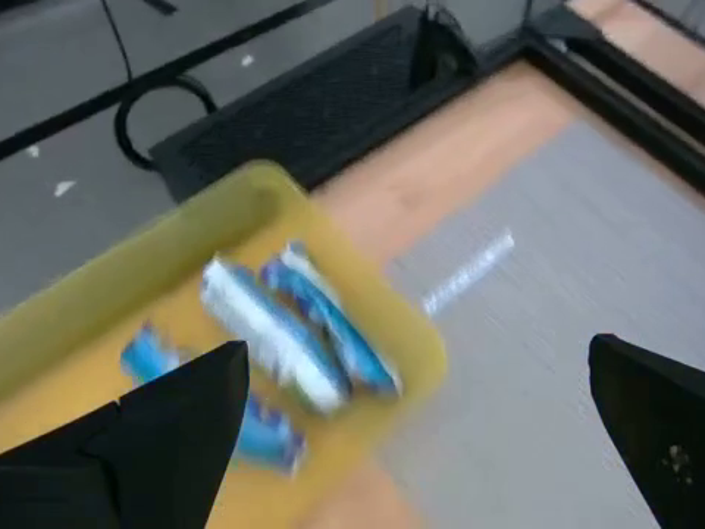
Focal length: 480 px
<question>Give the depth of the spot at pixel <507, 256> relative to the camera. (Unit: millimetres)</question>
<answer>372</answer>
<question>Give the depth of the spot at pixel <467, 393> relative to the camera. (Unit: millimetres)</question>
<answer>322</answer>
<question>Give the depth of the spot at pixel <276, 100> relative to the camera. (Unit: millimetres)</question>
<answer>821</answer>
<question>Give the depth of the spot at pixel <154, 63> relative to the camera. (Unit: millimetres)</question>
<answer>1606</answer>
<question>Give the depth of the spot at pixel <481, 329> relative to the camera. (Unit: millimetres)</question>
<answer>343</answer>
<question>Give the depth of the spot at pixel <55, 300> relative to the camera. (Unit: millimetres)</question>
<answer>276</answer>
